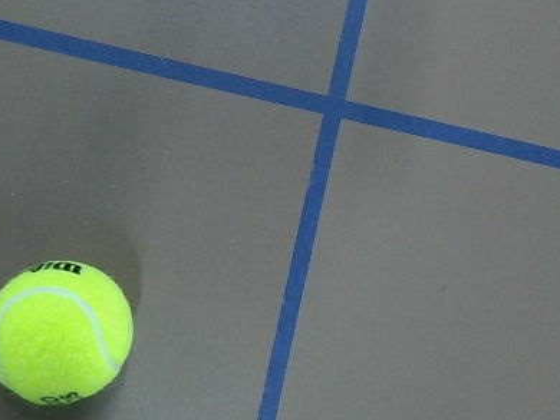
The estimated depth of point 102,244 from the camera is 35 centimeters.
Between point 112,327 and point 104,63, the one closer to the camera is point 112,327.
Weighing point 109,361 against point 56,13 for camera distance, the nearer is point 109,361.
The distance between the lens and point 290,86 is 37 centimeters.
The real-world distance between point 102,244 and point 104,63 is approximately 10 centimeters.
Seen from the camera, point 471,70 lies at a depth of 38 centimeters.
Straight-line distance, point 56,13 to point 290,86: 13 centimeters.
